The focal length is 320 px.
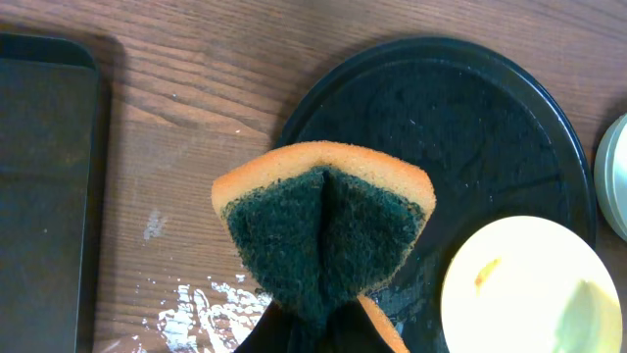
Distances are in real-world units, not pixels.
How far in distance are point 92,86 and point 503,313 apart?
44.1 centimetres

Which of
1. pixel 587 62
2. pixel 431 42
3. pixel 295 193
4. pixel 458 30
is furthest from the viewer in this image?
pixel 587 62

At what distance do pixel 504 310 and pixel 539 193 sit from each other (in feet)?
0.440

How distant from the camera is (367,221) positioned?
0.217 ft

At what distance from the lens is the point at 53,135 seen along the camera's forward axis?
0.256 meters

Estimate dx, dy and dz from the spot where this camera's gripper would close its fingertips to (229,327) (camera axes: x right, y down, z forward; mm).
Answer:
(-76, 99, 186)

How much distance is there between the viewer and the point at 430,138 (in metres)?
0.328

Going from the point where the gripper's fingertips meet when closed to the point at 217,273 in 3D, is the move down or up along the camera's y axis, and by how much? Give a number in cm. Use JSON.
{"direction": "down", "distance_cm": 5.1}

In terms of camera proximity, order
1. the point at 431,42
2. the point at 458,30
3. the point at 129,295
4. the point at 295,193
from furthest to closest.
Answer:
the point at 458,30
the point at 431,42
the point at 129,295
the point at 295,193

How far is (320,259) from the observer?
7.2cm

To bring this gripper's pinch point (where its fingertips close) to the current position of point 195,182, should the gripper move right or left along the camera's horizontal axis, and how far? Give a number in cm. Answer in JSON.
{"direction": "left", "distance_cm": 10.6}

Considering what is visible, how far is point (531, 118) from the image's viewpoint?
0.352 metres

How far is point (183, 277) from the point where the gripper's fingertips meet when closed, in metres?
0.219

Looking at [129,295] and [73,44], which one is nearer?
[73,44]

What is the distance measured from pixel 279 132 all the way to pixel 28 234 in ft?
0.714

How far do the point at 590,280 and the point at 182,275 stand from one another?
40.7cm

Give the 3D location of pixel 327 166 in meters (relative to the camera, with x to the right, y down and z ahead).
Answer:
(0.002, -0.002, 0.068)

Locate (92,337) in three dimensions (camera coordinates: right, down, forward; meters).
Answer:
(-0.183, 0.131, 0.257)

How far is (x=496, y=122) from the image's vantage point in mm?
345

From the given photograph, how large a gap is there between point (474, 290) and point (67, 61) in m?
0.425

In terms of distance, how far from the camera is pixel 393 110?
0.320 m

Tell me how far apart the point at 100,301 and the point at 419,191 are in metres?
0.296

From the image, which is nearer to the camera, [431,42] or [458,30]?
[431,42]

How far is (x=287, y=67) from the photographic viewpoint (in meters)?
0.303

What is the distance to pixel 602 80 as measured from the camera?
15.06 inches

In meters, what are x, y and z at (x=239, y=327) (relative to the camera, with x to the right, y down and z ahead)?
(-0.069, 0.134, 0.283)

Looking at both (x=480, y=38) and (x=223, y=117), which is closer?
(x=223, y=117)
